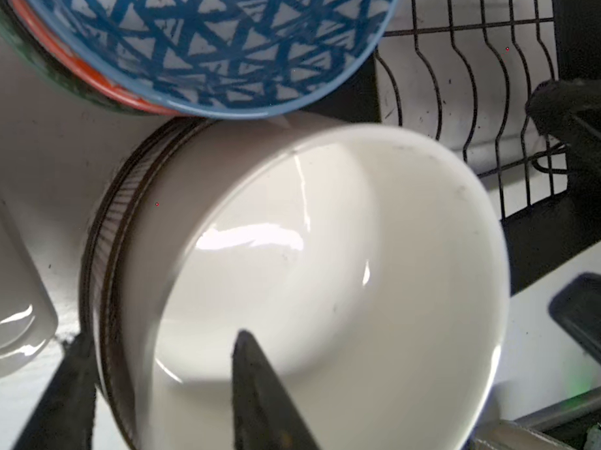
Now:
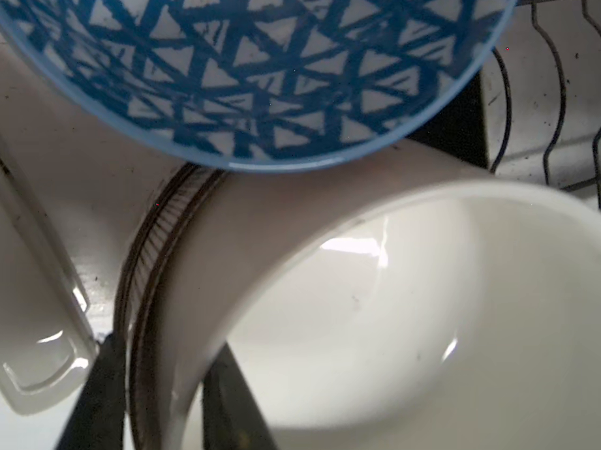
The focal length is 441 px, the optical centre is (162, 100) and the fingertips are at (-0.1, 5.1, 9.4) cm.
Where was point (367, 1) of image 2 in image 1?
[292, 8]
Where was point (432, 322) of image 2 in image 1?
[344, 274]
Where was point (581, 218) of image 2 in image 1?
[440, 157]
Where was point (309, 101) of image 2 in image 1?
[251, 77]
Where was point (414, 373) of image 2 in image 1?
[331, 324]
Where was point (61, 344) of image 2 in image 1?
[26, 315]
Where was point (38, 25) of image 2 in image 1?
out of view
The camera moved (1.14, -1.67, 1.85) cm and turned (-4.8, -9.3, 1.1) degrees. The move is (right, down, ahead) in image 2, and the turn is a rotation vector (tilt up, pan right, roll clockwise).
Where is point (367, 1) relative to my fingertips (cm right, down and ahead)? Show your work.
Same point in image 1: (292, 8)
Lens distortion: small
With the camera's turn undone = (292, 8) rotated by (4.8, 9.3, -1.1) degrees = (376, -42)
Parallax in y = -42 − 1 = -43 px
Pixels from centre = -42 − 100 = -142 px
Depth = (focal length × move down − pixels from centre × move ahead) / parallax = (441 × (-1.67) − (-142) × 1.85) / (-43) = (-736.47 − (-262.7)) / (-43) = -473.77 / (-43) = 11.0 cm
Right of the camera ≈ 5.1 cm
Down from the camera ≈ -2.3 cm
From the fingertips = (right, down, depth) − fingertips = (5.1, -2.3, 11.0) − (-0.1, 5.1, 9.4) = (5.2, -7.4, 1.6) cm
Between the fingers? no
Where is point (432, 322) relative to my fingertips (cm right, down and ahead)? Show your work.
Same point in image 1: (344, 274)
Lens distortion: small
With the camera's turn undone = (344, 274) rotated by (4.8, 9.3, -1.1) degrees = (431, 241)
Parallax in y = 241 − 322 = -81 px
Pixels from centre = 241 − 100 = 141 px
Depth = (focal length × move down − pixels from centre × move ahead) / parallax = (441 × (-1.67) − 141 × 1.85) / (-81) = (-736.47 − 260.85) / (-81) = -997.32 / (-81) = 12.3 cm
Right of the camera ≈ 7.6 cm
Down from the camera ≈ 5.8 cm
From the fingertips = (right, down, depth) − fingertips = (7.6, 5.8, 12.3) − (-0.1, 5.1, 9.4) = (7.7, 0.7, 2.9) cm
Between the fingers? no
